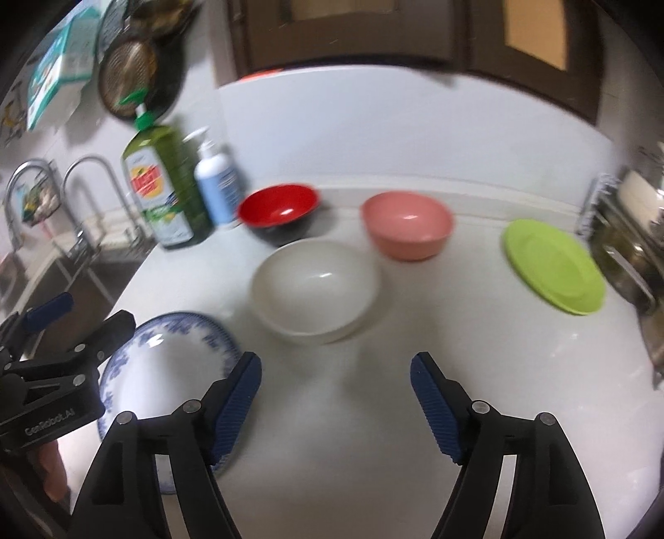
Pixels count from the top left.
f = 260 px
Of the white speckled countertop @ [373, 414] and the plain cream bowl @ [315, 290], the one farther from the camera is the plain cream bowl.
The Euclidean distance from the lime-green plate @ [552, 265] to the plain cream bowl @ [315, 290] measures 39.2 centimetres.
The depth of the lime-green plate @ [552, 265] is 31.5 centimetres.
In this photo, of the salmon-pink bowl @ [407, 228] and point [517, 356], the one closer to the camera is point [517, 356].
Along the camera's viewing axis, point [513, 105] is 25.6 centimetres out.
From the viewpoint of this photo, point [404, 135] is 34.2 centimetres away.
